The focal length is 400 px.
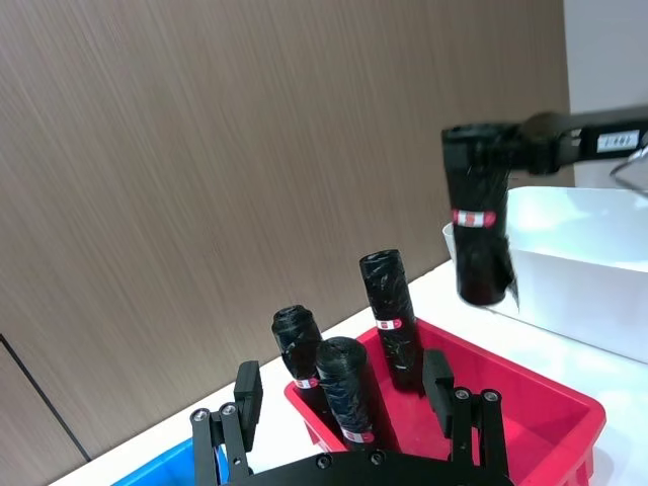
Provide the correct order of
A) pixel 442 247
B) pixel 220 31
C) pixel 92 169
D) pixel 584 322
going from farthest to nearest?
pixel 442 247, pixel 220 31, pixel 92 169, pixel 584 322

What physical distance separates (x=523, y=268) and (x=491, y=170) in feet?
0.742

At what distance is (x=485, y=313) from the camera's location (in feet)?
1.840

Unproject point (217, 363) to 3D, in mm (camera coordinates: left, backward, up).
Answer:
(154, -566, -180)

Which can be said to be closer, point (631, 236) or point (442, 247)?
point (631, 236)

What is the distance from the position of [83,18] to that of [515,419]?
61.4 cm

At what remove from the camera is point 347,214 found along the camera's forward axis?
621 mm

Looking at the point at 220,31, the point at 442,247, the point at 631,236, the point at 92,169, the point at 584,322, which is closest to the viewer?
the point at 584,322

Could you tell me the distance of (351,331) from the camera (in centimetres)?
63.7

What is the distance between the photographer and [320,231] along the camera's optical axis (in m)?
0.605

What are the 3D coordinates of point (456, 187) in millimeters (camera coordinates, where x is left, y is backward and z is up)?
(-102, -311, 39)

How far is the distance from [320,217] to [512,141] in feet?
1.157

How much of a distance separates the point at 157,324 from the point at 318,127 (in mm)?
349

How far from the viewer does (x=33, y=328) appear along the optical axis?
46.0cm

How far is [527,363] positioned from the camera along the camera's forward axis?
1.502 feet

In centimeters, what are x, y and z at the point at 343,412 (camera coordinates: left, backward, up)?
(-1.4, -30.0, -13.2)

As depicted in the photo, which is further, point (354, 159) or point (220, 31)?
point (354, 159)

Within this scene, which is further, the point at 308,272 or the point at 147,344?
the point at 308,272

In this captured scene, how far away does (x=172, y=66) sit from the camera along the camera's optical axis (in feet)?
1.585

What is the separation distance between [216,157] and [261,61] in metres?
0.142

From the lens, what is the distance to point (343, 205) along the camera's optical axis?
61.5 cm

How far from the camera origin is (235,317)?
0.567 metres

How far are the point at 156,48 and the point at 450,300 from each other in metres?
0.536
